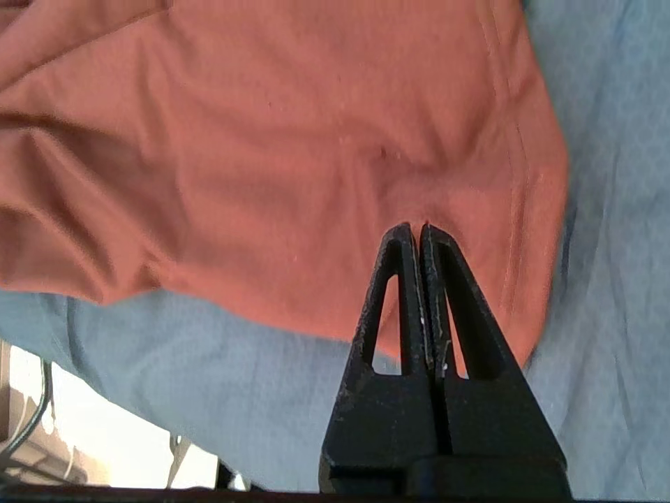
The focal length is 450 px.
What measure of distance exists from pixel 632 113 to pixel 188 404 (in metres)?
0.337

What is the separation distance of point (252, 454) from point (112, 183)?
20.3cm

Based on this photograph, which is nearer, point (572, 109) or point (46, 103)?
point (572, 109)

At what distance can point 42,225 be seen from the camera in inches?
12.63

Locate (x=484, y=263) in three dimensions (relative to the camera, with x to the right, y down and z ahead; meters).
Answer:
(0.064, 0.005, 0.187)

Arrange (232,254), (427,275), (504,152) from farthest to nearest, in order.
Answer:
(232,254) > (504,152) > (427,275)

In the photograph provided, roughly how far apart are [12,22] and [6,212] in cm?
12.1

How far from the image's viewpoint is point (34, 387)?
1548 mm

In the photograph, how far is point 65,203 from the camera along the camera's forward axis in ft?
0.991

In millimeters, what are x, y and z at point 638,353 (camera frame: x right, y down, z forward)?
(139, 47, 194)

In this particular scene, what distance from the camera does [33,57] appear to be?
0.942 feet

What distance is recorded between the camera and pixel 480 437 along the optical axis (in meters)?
0.071

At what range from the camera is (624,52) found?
0.592ft

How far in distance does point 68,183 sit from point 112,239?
45 millimetres

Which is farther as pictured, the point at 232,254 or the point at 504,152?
the point at 232,254

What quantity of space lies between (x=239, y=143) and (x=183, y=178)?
44 millimetres

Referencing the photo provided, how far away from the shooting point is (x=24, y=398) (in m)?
1.593

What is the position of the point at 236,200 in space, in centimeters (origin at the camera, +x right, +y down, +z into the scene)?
(-5.4, -2.8, 25.5)

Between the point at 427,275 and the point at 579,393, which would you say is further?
the point at 579,393

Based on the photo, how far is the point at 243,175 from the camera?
25.3cm

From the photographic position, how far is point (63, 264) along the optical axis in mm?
316

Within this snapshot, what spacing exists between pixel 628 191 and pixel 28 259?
0.367m

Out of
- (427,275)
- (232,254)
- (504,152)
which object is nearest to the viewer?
(427,275)
